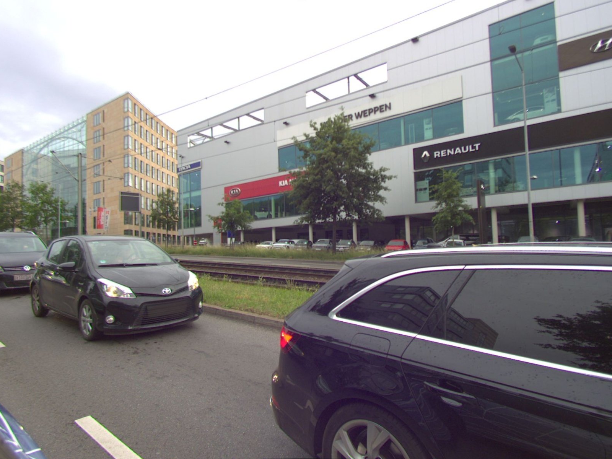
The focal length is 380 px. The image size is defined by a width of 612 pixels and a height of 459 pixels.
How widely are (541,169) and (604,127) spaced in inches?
183

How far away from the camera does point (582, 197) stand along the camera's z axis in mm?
28304

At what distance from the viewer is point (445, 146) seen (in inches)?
1364

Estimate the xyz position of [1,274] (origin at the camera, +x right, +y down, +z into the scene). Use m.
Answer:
(-7.44, 1.06, 9.30)

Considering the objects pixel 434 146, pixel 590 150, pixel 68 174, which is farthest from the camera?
pixel 434 146

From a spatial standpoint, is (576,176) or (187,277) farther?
(576,176)

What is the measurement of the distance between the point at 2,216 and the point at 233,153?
53.3 metres

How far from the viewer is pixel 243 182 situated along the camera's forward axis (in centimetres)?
5177

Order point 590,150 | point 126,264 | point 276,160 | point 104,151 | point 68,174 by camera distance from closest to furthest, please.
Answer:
point 126,264 < point 68,174 < point 590,150 < point 276,160 < point 104,151

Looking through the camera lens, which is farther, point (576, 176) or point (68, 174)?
point (576, 176)

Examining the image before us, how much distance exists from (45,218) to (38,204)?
2.81 meters

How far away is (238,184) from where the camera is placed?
2062 inches

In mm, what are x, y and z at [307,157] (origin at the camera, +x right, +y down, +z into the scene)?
(127, -5428, 29712)

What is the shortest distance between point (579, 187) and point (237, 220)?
2891cm

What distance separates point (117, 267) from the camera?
274 inches

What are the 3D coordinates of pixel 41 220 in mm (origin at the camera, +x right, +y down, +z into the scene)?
(-45500, -1429, 65315)

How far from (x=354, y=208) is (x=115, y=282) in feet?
86.3

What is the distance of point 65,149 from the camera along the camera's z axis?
24.0 metres

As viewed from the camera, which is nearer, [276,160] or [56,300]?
[56,300]

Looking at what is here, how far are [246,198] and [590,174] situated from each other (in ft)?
121

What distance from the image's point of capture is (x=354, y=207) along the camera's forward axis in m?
30.7

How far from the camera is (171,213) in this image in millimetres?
45998

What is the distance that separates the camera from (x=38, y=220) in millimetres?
65856
